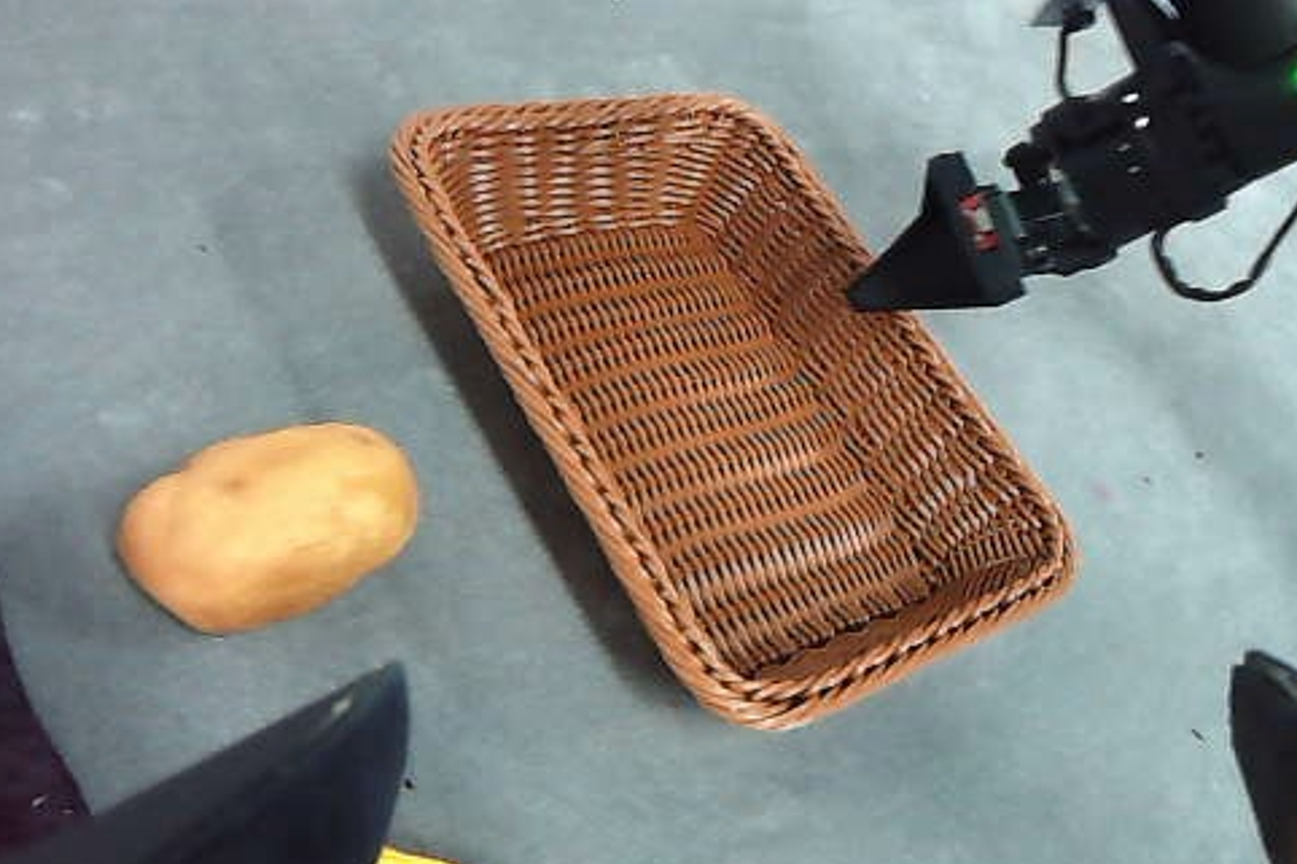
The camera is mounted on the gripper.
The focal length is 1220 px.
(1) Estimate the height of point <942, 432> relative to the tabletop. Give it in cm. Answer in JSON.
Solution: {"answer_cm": 4.8}
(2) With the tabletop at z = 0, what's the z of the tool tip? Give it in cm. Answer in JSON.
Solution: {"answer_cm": 29.8}
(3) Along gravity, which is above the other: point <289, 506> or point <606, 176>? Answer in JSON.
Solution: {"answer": "point <289, 506>"}
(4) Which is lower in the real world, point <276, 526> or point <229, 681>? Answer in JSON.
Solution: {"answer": "point <229, 681>"}
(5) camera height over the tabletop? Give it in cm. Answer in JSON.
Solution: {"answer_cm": 40.8}
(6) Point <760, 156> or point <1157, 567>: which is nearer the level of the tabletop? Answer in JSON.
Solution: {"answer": "point <1157, 567>"}
